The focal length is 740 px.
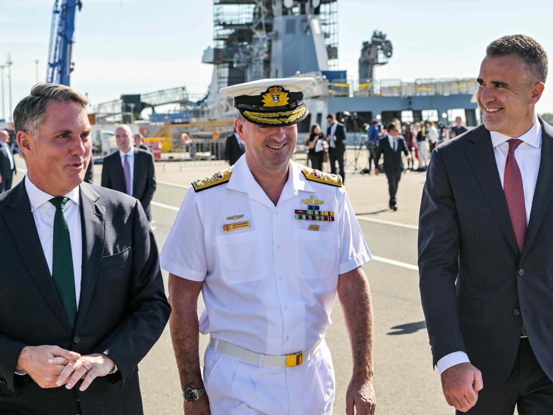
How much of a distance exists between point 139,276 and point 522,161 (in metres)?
1.68

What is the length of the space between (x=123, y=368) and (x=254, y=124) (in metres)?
1.11

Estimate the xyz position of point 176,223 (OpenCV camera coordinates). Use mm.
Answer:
(-428, 68, 3201)

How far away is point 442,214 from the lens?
10.1 ft

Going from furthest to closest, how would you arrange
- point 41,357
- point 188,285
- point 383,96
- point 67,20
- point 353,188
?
point 67,20, point 383,96, point 353,188, point 188,285, point 41,357

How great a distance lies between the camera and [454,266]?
10.1 ft

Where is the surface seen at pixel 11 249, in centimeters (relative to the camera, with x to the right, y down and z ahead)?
(-100, 16, 283)

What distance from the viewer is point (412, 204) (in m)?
17.3

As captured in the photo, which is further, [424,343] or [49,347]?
[424,343]

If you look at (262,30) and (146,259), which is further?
(262,30)

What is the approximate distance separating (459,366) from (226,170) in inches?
50.2

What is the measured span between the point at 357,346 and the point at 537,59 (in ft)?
4.64

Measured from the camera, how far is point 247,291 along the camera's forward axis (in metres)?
3.07

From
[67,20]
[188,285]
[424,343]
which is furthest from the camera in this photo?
[67,20]

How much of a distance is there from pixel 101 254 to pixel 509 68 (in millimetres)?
1800

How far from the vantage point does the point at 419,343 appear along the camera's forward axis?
6.55 meters

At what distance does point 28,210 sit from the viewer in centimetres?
290

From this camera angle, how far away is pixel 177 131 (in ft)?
176

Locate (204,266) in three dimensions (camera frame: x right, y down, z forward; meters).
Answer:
(-0.30, 0.25, 3.16)

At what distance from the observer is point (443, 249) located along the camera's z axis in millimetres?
3042

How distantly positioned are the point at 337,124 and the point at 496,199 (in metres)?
19.1

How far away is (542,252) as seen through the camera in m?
2.99

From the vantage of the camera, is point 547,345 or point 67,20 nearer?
point 547,345
